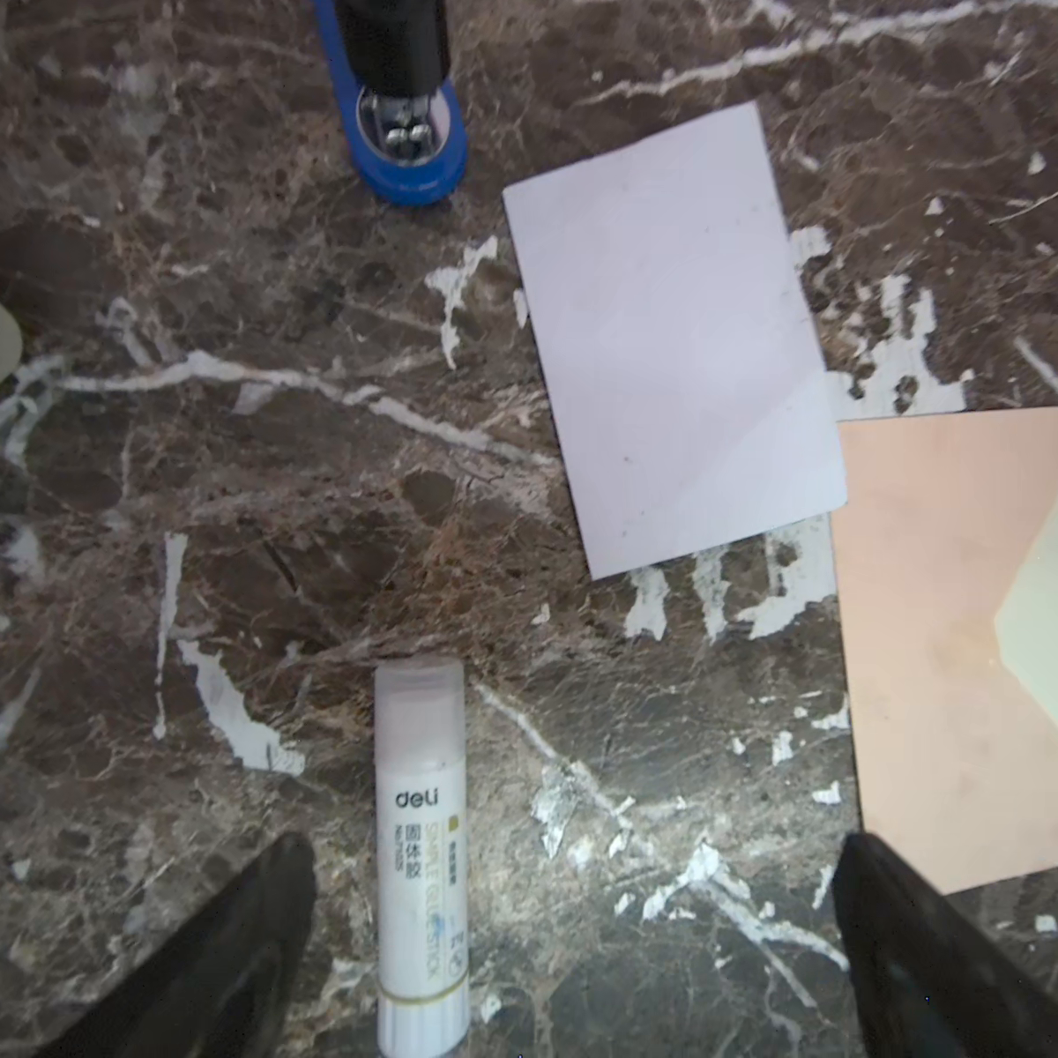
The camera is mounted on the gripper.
At what distance from the camera does the envelope near x=650, y=233 appear? 19.3 centimeters
the envelope near x=650, y=233, width 8.6 centimeters
Can you estimate how long the envelope near x=650, y=233 is? 12.5 centimeters
